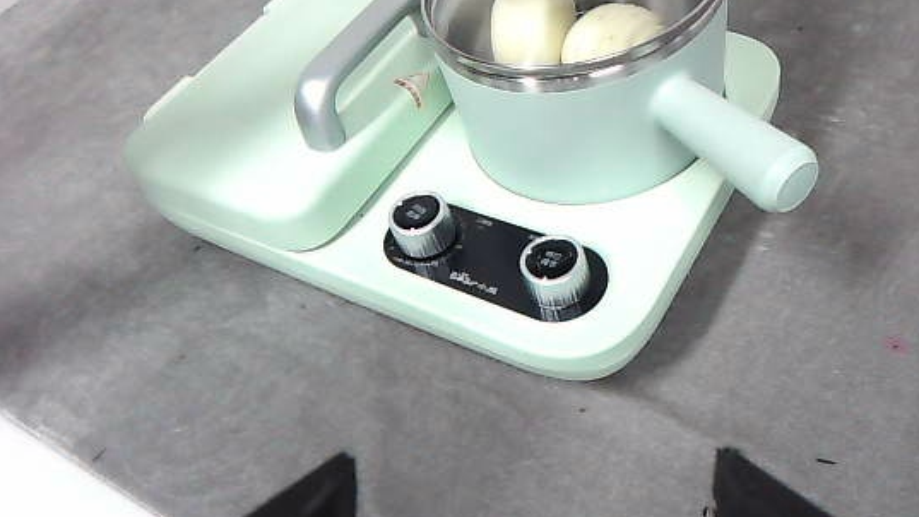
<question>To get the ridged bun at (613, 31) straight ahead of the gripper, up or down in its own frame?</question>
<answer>Up.</answer>
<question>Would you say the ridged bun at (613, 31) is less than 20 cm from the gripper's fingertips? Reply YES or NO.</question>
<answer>NO.</answer>
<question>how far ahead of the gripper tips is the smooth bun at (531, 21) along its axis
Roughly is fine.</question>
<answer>13 in.</answer>
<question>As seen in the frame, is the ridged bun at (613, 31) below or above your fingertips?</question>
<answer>Above.</answer>
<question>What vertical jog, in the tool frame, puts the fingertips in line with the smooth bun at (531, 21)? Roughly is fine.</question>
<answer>Up 2 in.</answer>
